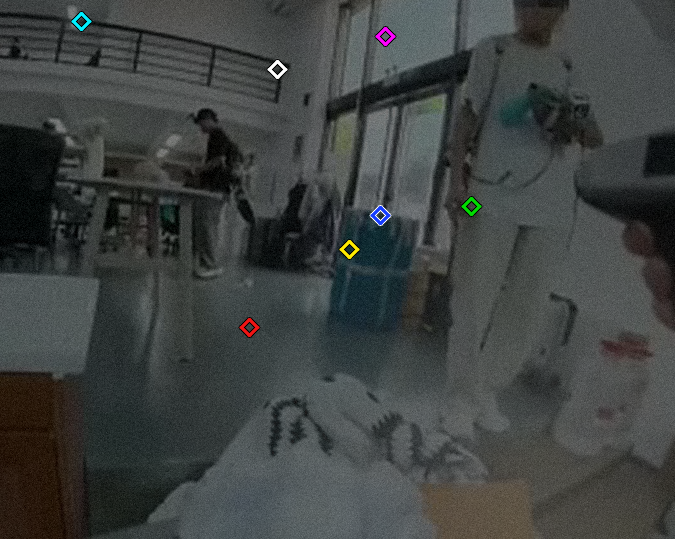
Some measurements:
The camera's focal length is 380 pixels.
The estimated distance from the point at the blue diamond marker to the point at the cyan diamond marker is 6.03 m.
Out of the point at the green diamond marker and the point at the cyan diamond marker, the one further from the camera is the point at the cyan diamond marker.
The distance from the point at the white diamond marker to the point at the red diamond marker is 6.26 m.
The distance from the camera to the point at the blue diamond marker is 2.98 m.
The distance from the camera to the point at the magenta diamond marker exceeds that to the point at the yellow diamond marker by 2.22 m.
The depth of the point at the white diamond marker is 6.98 m.
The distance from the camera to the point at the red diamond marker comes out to 2.37 m.
